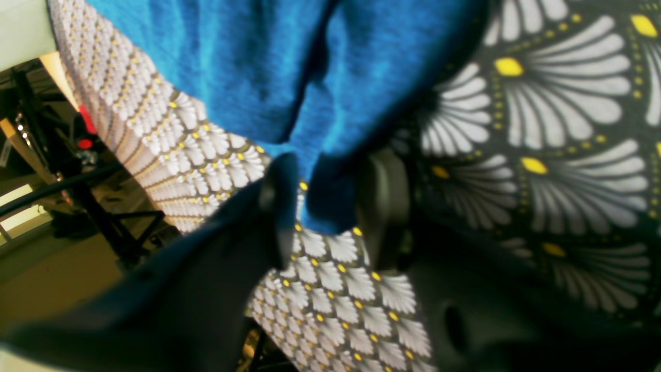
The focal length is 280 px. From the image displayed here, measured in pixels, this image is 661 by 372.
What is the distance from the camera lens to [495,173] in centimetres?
8.7

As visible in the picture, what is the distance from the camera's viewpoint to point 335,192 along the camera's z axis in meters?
0.11

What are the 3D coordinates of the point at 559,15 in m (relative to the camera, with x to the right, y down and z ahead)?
(0.051, -0.039, 0.063)

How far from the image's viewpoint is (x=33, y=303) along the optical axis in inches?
113.46

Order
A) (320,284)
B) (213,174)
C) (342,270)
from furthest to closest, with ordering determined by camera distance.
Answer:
(213,174) → (320,284) → (342,270)

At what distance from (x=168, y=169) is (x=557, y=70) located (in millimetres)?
364

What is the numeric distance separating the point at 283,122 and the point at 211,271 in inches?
2.86

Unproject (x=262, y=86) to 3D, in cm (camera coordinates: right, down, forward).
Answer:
(-3.0, -4.2, 11.4)

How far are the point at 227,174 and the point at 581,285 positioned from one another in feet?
0.72

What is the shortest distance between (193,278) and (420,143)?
80 mm

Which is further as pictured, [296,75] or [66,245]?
[66,245]

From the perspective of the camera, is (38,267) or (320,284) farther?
(38,267)

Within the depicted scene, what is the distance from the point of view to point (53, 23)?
41.5 cm

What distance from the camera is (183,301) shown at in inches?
2.36

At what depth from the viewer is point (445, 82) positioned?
8.5 centimetres

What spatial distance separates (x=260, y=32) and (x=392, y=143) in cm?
6.4

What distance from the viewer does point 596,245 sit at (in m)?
0.08

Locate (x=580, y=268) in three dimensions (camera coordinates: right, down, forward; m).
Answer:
(0.073, 0.024, 0.083)

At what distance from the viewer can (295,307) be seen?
0.27 meters

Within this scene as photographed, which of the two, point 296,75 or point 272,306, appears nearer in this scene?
point 296,75

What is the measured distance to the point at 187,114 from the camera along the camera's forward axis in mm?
226

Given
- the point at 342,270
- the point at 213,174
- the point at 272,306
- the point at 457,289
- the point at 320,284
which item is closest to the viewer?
the point at 457,289

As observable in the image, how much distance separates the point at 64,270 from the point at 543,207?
4.42 m
